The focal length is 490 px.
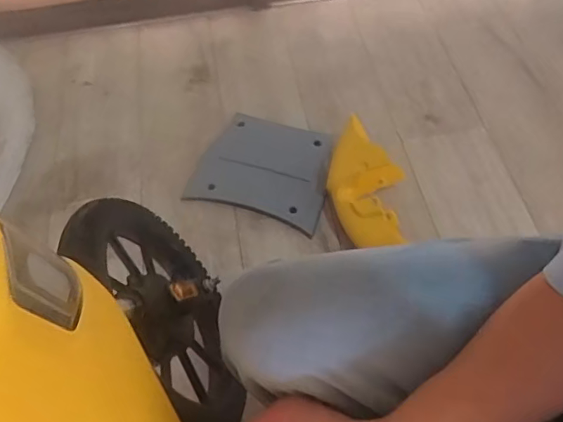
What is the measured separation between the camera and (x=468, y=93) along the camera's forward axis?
122.0 cm

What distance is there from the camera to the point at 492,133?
3.807 feet

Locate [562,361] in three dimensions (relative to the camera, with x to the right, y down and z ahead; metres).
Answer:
(0.198, 0.106, 0.361)

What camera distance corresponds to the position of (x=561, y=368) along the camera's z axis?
361mm

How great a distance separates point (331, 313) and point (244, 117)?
804 mm

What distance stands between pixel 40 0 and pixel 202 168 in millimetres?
754

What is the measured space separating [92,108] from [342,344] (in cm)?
102.1

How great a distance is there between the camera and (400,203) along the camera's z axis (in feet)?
3.40

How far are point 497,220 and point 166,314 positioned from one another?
0.71 meters

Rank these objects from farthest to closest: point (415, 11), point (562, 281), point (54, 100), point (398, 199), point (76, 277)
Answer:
1. point (415, 11)
2. point (54, 100)
3. point (398, 199)
4. point (562, 281)
5. point (76, 277)

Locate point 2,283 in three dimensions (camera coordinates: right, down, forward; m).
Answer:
(-0.150, 0.038, 0.260)

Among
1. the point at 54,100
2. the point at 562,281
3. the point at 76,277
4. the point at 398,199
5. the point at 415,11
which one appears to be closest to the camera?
the point at 76,277

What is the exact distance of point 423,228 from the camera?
1.01 m

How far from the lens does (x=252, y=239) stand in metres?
1.00

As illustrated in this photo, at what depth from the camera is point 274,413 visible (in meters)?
0.40

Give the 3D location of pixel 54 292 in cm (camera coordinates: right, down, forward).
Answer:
(-14.1, 5.0, 30.2)

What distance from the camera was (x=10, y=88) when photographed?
3.555ft

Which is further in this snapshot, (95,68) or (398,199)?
(95,68)

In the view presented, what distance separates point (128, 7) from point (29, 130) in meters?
0.51

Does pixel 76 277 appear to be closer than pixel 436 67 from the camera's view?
Yes

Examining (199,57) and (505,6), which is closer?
(199,57)

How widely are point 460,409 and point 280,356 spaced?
0.432 ft

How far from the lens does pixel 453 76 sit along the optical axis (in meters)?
1.23
